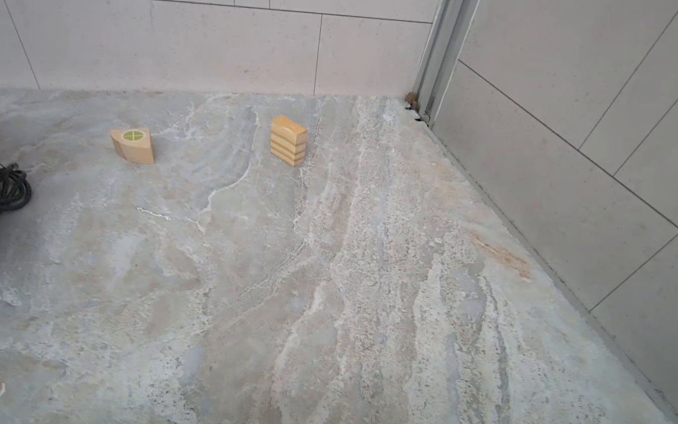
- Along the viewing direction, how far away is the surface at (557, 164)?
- 34.1 centimeters
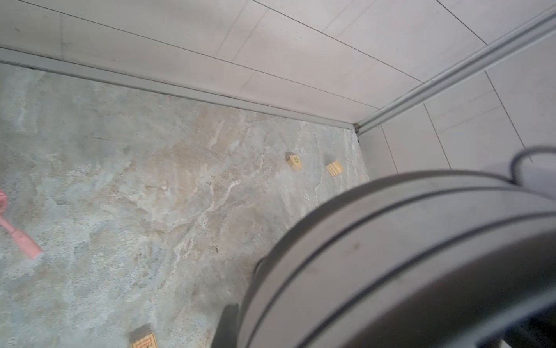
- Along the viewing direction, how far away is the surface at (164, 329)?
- 34.5 centimeters
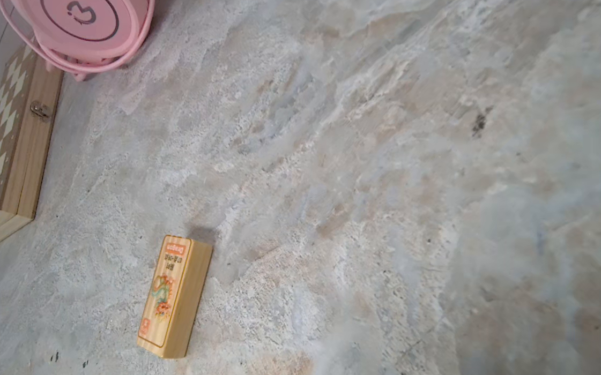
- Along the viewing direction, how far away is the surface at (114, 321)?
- 23.8 centimeters
